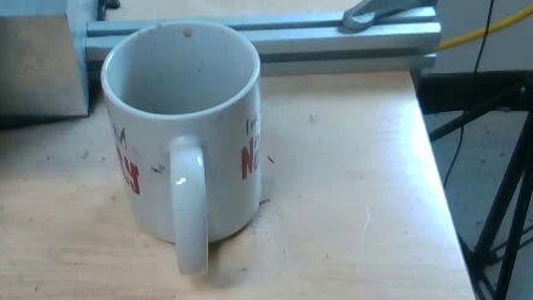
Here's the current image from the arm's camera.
How much does the white mug measure along its longest side?
My estimate is 14.0 cm.
What distance is the white mug from the camera at?
The depth is 36.0 cm.
Does the width of the white mug exceed 14 cm?
No.
